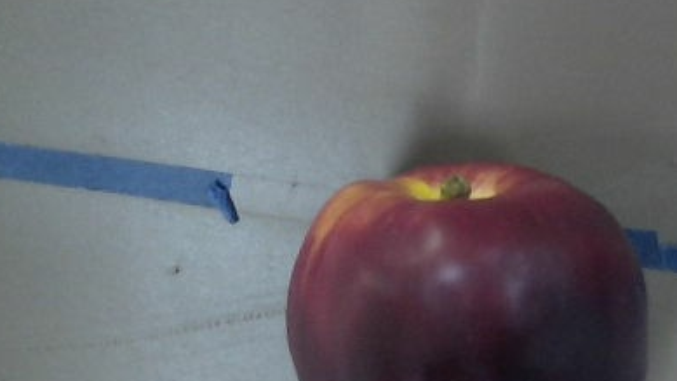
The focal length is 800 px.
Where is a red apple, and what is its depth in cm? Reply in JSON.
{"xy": [467, 301], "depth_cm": 14.4}
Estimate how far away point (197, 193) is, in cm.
21.2
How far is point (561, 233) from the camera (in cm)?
15.5
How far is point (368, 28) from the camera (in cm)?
19.6
